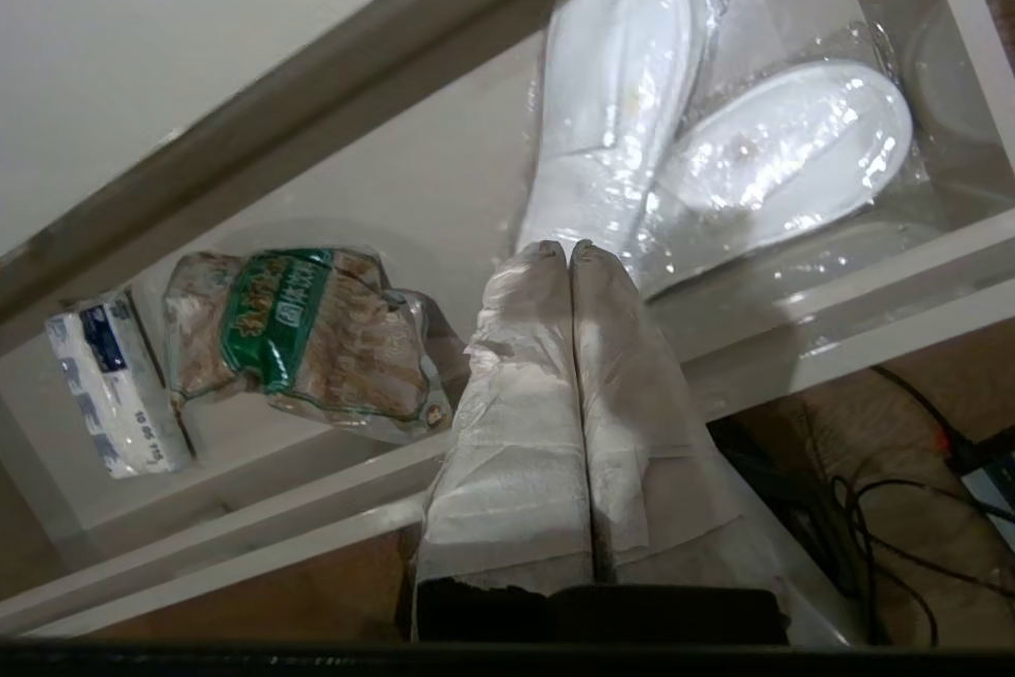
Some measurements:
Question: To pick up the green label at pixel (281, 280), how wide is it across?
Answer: 6.9 cm

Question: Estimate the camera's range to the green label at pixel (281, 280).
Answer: 56.1 cm

